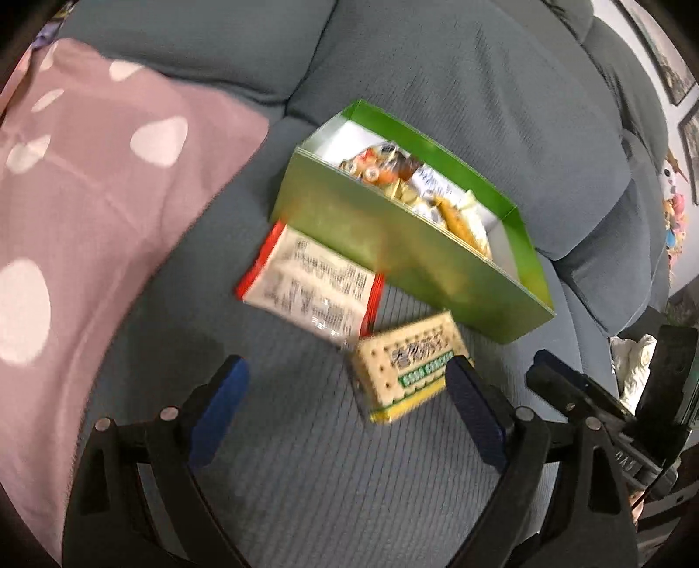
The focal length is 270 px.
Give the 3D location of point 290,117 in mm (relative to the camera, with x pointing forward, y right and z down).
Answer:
(344, -91, -257)

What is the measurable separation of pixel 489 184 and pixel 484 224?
66 millimetres

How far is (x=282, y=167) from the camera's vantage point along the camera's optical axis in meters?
0.257

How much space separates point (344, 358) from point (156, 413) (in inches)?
4.89

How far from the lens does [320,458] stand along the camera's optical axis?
0.431 ft

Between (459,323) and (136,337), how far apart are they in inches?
10.35

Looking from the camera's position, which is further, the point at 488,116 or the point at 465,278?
the point at 488,116

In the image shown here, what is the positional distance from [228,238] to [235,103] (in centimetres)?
22.6

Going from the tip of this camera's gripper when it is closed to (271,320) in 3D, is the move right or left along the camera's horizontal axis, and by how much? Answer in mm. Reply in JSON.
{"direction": "left", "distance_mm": 50}

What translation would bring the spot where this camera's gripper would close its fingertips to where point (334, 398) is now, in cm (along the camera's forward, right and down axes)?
(2.5, -1.0, 3.5)

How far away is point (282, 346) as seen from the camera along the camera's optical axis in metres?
0.159

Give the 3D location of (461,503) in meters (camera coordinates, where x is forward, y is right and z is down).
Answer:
(0.143, 0.087, 0.169)

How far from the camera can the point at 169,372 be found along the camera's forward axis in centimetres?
12.2

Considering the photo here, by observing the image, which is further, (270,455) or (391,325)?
(391,325)

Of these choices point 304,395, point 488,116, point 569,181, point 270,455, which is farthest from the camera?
point 569,181

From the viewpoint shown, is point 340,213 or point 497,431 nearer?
point 497,431

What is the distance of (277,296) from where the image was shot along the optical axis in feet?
0.544

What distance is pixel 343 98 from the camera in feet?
1.002

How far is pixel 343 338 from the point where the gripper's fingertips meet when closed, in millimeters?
42

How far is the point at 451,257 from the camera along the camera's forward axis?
0.609 ft

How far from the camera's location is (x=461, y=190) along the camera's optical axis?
0.334 m

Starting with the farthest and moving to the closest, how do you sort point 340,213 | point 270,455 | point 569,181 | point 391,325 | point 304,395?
point 569,181 → point 391,325 → point 340,213 → point 304,395 → point 270,455

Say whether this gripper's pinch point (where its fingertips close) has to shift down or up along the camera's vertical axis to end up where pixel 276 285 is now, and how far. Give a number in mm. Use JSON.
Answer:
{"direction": "up", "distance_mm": 35}

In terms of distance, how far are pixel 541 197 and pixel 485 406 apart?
45.2 cm

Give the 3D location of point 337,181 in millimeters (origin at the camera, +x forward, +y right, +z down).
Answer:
(163, -8, -67)

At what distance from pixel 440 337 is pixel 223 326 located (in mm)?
155

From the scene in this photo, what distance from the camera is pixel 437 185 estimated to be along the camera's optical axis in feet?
0.902
